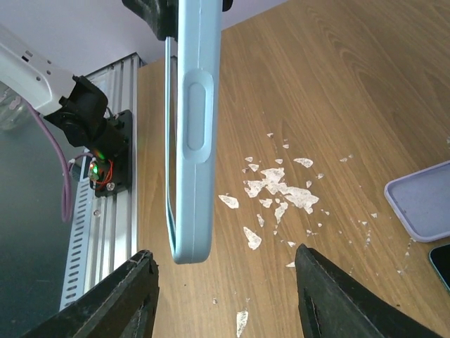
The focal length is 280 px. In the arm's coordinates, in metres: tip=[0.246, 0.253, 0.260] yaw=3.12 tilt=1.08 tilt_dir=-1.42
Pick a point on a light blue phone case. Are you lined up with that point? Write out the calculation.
Light blue phone case: at (199, 22)
Going straight down, the gripper lands at: (299, 324)
Error right in the picture: about 0.011 m, ignoring height (the point only appears left of the landing spot because of the viewpoint)
Error up in the picture: about 0.048 m
Picture right, in the arm's axes = (cos(yaw), sin(yaw)) = (cos(3.12), sin(3.12)) = (-1.000, 0.022)
Picture up, in the arm's axes = (-sin(yaw), cos(yaw)) = (-0.022, -1.000)
Move = error right * picture right + error up * picture up = 0.011 * (-1.000, 0.022) + 0.048 * (-0.022, -1.000) = (-0.012, -0.048) m
New position = tip + move = (0.246, 0.253) + (-0.012, -0.048) = (0.234, 0.205) m
Distance to move = sqrt((-0.012)^2 + (-0.048)^2) = 0.049 m
Lined up (within 0.02 m)? 0.049 >= 0.02, so no
